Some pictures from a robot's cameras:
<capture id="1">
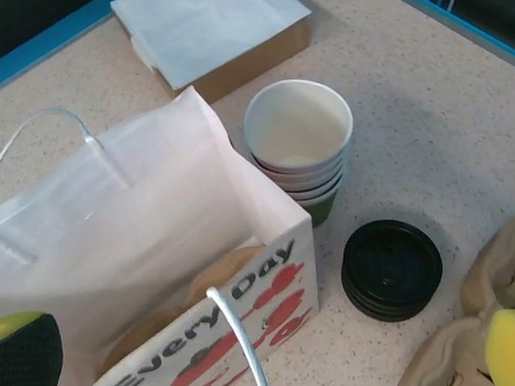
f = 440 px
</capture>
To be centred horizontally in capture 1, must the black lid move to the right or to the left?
left
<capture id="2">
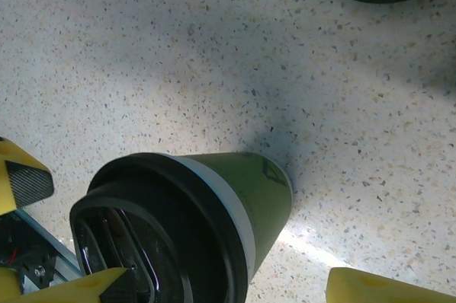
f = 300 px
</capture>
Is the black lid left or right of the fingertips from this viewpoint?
left
